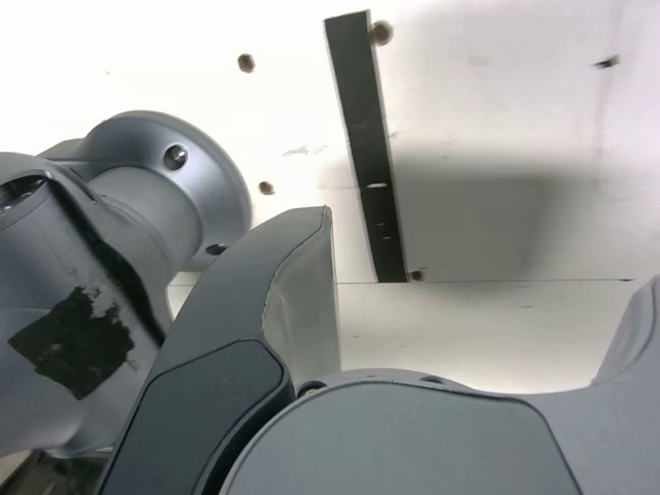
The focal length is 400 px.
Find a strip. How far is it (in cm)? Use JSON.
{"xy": [367, 154], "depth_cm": 20.3}
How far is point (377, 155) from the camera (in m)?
0.202
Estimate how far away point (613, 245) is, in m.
0.205
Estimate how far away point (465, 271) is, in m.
0.234
